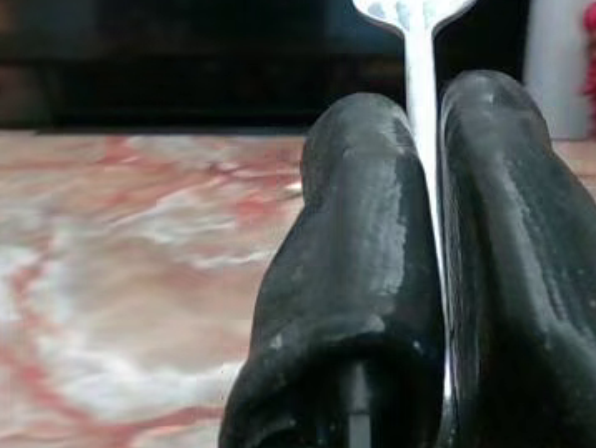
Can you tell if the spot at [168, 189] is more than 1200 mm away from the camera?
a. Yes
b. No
b.

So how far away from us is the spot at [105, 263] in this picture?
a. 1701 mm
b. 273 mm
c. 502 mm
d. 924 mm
c.

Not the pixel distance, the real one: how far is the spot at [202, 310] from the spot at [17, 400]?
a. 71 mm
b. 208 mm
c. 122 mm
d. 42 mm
c.

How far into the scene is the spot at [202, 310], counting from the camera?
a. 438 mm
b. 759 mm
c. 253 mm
a.

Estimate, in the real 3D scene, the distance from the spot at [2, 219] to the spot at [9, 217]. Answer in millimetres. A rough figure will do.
6 mm

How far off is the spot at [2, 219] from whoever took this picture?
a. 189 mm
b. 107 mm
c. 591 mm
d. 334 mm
c.

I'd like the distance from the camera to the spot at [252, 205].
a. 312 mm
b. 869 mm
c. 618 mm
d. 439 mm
c.

